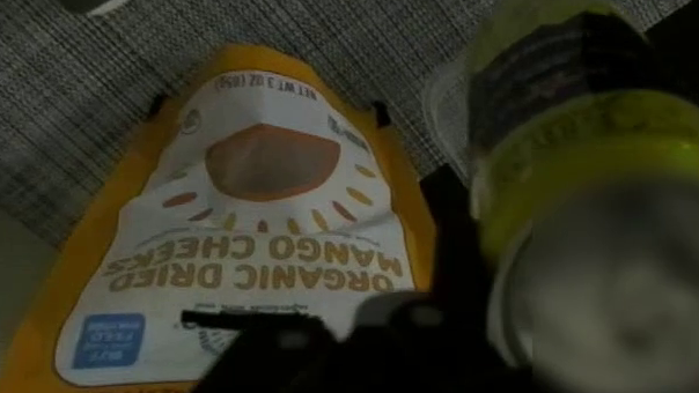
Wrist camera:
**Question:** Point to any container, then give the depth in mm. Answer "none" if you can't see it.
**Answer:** 446,108, 413 mm

